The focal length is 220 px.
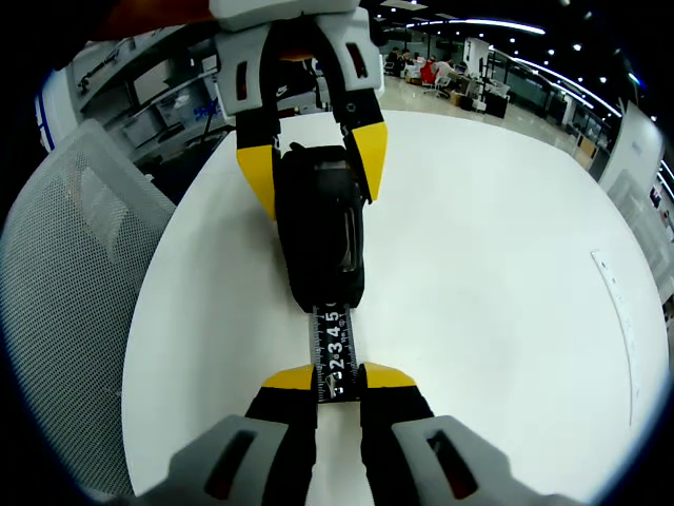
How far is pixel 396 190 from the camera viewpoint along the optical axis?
0.226 metres

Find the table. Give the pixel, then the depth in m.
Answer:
(475, 264), 0.166 m

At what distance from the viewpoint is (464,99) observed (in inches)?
112.99

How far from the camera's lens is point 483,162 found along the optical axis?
27.7 centimetres

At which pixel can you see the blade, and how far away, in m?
[335, 353], 0.116 m

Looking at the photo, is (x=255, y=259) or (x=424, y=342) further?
(x=255, y=259)

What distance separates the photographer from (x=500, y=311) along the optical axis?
0.139 m

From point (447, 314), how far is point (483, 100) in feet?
16.031

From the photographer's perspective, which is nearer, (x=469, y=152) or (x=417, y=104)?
(x=469, y=152)

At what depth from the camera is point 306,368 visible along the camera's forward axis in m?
0.098

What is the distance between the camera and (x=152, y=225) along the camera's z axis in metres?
0.207

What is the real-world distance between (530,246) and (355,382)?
0.225 metres

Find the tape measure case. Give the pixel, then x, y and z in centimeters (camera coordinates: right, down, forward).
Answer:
(322, 237), at (-0.9, -1.1, 10.9)

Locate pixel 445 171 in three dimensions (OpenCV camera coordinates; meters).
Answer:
(0.140, -0.118, 0.253)

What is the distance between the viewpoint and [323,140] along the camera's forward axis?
0.313 metres

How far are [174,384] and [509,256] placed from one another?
1.010 feet

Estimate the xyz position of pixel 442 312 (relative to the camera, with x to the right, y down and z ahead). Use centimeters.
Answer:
(7.3, 3.7, 14.3)

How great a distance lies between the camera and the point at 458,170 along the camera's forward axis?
0.256 meters

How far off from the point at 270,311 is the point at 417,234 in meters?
0.137
